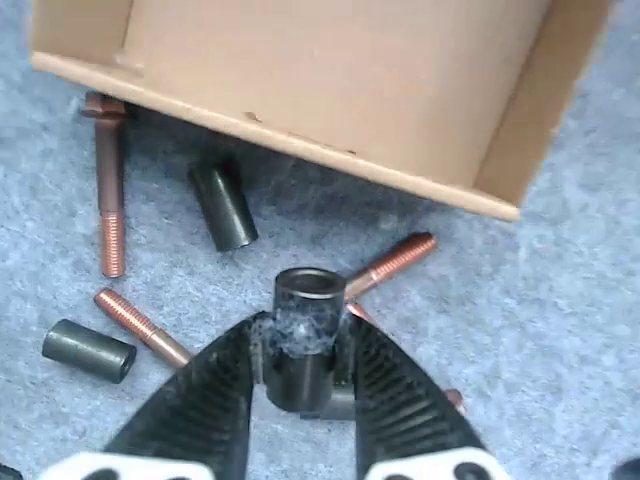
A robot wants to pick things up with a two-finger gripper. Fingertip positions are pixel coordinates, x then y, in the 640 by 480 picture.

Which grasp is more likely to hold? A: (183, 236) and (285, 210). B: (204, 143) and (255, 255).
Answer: A

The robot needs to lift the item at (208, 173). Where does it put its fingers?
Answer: [[179, 218], [283, 212]]

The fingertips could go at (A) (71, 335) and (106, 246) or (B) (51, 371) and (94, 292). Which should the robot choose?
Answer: B

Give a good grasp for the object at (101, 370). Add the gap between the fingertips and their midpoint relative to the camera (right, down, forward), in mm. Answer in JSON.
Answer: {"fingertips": [[83, 381], [108, 307]], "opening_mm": 40, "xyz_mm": [-105, 47, 203]}

